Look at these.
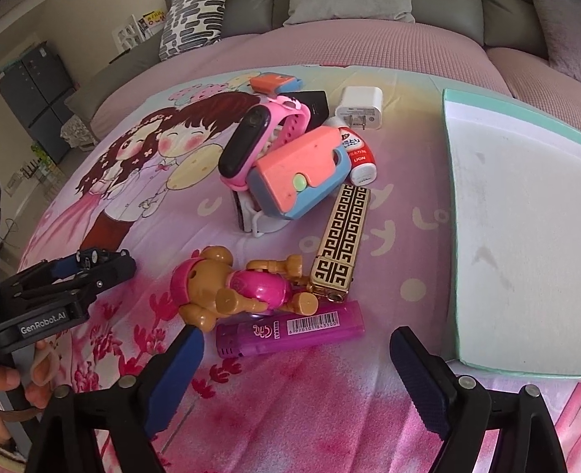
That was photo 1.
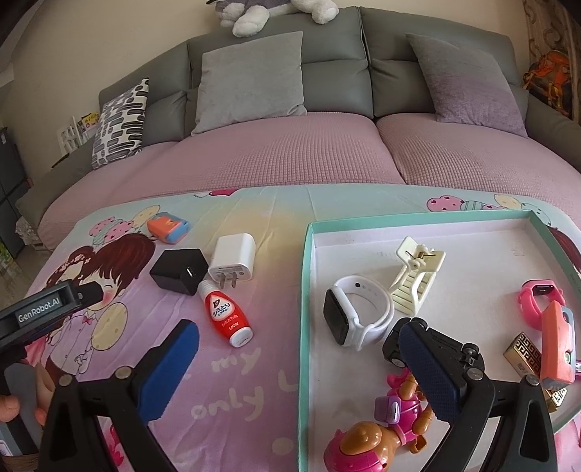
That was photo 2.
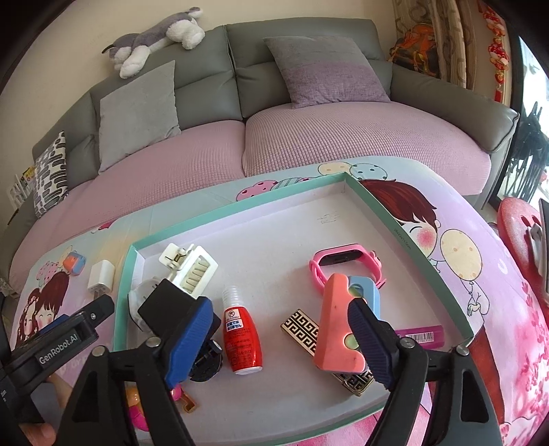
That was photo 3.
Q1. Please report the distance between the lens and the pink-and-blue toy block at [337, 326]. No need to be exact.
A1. 12 cm

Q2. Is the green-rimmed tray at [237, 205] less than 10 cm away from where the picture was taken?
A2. No

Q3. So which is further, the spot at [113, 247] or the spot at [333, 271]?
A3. The spot at [113, 247]

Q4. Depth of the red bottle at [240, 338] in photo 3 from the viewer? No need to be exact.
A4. 14 cm

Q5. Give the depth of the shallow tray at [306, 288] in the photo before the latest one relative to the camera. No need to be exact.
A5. 18 cm

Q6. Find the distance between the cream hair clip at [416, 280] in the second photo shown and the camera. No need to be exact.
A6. 15 cm

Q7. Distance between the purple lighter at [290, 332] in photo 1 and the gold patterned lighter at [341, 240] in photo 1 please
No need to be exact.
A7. 6 cm

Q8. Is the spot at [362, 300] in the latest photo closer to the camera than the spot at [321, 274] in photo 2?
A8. Yes

